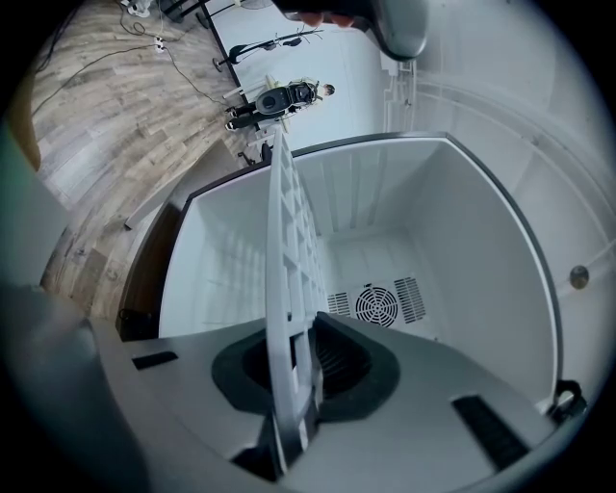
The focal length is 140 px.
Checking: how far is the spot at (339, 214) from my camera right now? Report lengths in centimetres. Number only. 26
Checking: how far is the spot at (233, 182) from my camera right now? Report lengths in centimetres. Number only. 18
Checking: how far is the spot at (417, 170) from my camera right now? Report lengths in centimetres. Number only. 18
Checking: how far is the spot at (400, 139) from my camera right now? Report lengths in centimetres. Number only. 15
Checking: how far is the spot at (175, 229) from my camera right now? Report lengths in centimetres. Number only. 17
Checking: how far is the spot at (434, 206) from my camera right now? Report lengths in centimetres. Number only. 20
